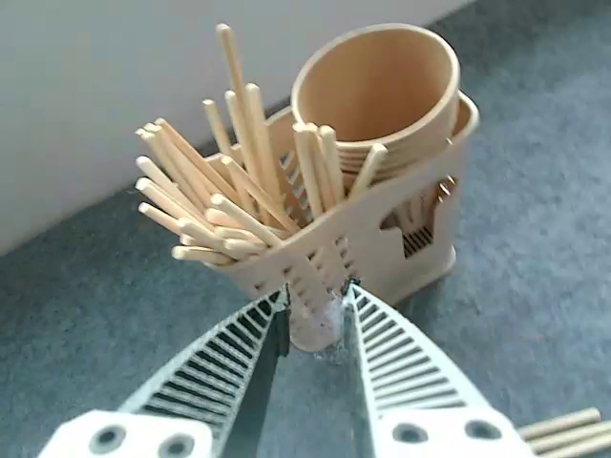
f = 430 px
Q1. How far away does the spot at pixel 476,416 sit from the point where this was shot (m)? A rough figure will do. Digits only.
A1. 0.08

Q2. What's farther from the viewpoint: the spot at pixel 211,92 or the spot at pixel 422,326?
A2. spot at pixel 211,92

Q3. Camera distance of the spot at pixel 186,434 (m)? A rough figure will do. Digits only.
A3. 0.07

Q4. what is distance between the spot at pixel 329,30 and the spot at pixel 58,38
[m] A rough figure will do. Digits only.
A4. 0.25

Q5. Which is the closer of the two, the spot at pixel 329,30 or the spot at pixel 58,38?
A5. spot at pixel 58,38

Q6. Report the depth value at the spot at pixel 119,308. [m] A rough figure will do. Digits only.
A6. 0.39

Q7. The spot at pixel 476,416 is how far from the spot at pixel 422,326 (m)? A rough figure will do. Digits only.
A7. 0.24

